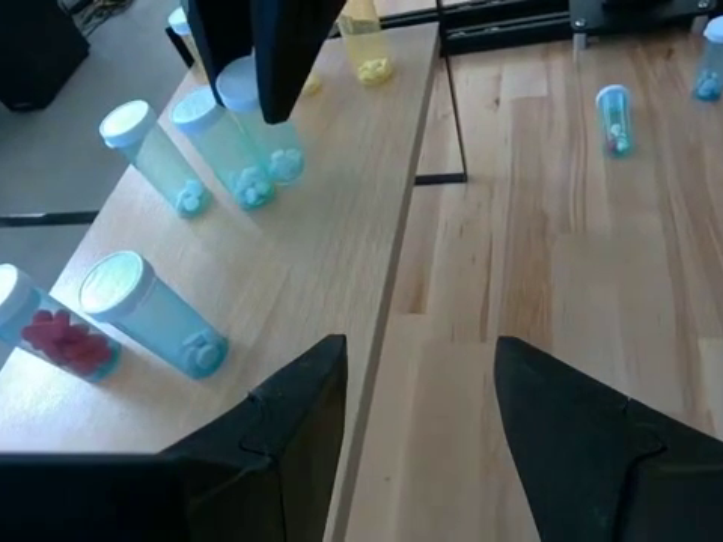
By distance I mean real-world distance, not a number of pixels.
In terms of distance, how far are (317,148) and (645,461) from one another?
0.812 ft

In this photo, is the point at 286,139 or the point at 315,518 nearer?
the point at 315,518

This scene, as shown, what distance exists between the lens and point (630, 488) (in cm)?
5.8

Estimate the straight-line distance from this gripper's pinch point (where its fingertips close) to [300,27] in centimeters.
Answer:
12.8

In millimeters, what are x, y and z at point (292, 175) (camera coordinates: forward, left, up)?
(262, 36, 51)

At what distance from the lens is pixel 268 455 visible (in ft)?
0.19

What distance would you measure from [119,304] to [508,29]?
0.50 meters

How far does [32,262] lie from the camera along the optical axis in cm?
199.3

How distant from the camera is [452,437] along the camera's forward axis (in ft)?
1.00

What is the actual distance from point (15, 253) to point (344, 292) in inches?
91.84

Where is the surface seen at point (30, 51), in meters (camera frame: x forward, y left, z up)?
(2.663, 1.753, 1.164)

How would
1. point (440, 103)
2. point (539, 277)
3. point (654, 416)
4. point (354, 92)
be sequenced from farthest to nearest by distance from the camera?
point (440, 103) → point (539, 277) → point (354, 92) → point (654, 416)

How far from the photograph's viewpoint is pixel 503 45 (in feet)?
1.70

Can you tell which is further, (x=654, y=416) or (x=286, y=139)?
(x=286, y=139)

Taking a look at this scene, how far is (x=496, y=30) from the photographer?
514mm

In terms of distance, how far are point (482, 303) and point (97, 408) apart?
24.8 cm

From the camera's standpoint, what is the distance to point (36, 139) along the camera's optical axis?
259.9cm

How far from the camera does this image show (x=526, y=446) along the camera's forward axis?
87 millimetres

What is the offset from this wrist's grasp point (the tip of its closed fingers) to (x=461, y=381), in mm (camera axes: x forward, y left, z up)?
(216, -52, -54)

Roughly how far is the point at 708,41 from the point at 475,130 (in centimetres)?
19.4

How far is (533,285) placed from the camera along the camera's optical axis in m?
0.35

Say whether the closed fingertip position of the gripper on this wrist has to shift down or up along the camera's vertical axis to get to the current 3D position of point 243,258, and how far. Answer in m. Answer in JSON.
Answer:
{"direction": "up", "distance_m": 0.026}

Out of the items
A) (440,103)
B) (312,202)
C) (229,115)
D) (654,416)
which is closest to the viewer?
(654,416)

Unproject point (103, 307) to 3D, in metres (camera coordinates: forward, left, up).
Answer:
(0.165, 0.085, -0.012)

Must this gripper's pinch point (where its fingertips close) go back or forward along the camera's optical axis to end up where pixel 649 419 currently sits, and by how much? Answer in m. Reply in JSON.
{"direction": "back", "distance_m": 0.043}

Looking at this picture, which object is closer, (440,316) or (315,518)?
(315,518)

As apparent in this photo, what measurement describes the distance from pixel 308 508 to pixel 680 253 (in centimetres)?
34.9
